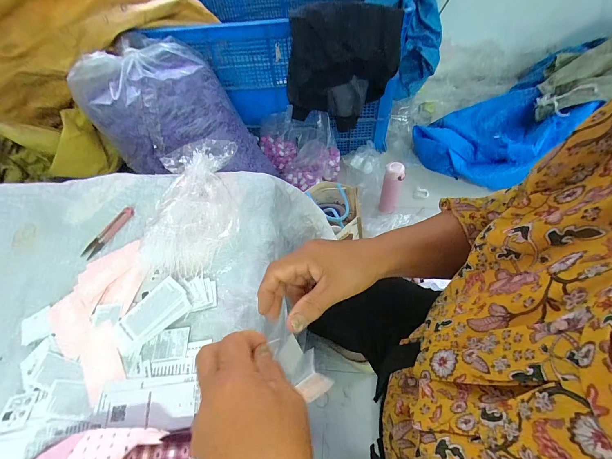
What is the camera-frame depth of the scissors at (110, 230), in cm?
48.9
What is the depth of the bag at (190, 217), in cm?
48.6
